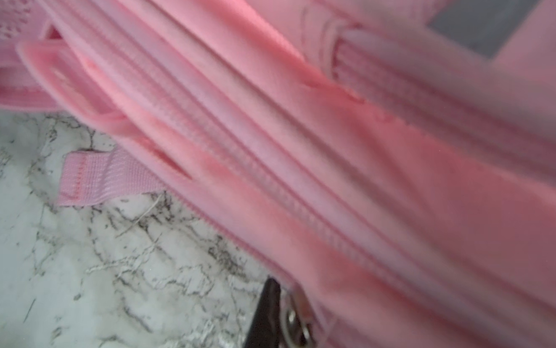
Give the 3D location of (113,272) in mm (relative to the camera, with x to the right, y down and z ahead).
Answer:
(-75, 41, 138)

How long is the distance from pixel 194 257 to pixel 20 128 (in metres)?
0.14

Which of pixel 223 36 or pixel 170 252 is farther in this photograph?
pixel 170 252

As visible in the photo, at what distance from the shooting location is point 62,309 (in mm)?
142

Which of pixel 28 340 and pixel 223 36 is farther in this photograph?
pixel 28 340

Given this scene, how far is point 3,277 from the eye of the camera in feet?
0.51

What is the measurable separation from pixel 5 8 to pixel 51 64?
4.1 cm

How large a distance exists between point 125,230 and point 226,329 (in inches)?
2.54

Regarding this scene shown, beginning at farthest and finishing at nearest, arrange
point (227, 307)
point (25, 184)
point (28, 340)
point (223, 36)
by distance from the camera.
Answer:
point (25, 184)
point (28, 340)
point (227, 307)
point (223, 36)

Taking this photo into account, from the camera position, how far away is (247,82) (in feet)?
0.22

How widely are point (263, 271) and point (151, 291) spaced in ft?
0.17

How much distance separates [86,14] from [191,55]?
3.8 centimetres

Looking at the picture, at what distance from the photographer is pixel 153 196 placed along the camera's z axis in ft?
0.46

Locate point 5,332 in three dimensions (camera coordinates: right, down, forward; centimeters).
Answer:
(-12.7, 6.8, 14.7)

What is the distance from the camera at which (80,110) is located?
8.8 cm

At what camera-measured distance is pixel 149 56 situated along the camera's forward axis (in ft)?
0.24

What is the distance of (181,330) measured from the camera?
12.4 centimetres

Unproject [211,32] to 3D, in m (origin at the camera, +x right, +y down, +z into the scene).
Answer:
(-0.017, -0.034, 0.069)

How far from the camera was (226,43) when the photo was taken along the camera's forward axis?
0.07 m

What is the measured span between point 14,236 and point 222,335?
4.96 inches

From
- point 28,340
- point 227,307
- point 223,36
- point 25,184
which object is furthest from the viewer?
point 25,184

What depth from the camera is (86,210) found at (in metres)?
0.15

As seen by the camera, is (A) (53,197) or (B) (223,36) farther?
(A) (53,197)
